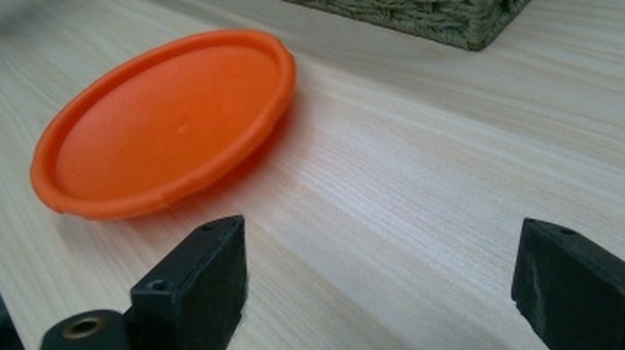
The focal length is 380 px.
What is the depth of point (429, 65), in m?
0.203
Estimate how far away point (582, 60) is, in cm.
17.9
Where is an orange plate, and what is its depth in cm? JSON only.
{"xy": [174, 118], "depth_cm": 22.6}
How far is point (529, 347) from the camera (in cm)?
12.0
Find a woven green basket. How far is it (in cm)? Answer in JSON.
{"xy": [463, 23], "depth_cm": 19.3}
